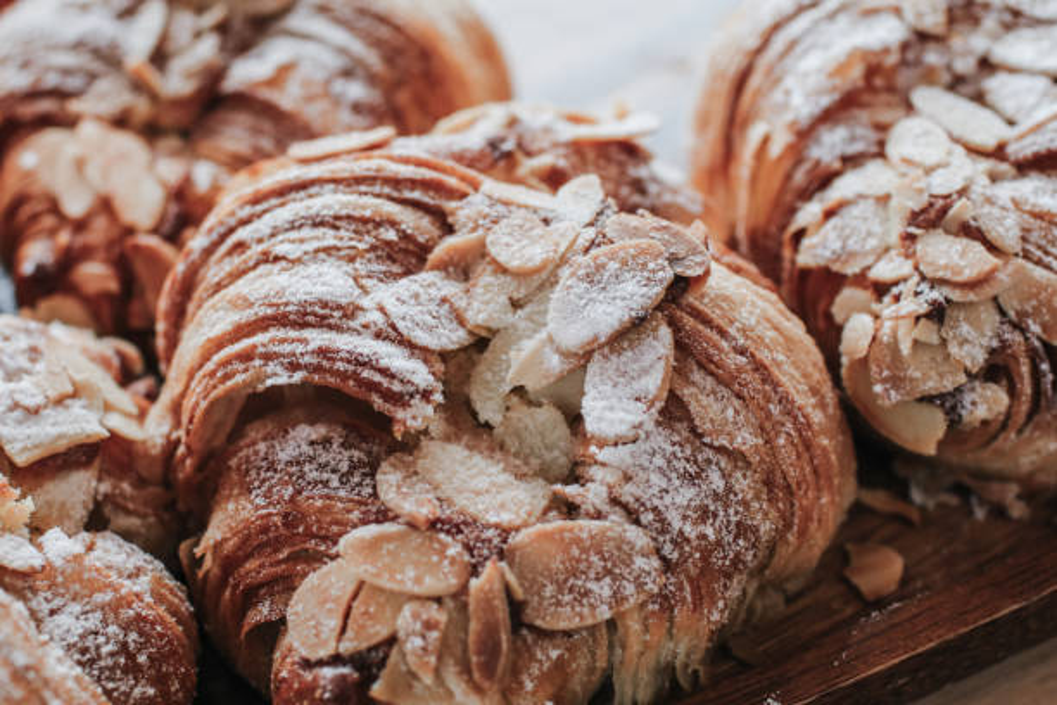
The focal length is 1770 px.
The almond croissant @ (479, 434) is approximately 10.0 centimeters in width.
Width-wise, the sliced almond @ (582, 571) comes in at 1.4 centimeters.
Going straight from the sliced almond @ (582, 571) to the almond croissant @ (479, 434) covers 2.8 centimeters.
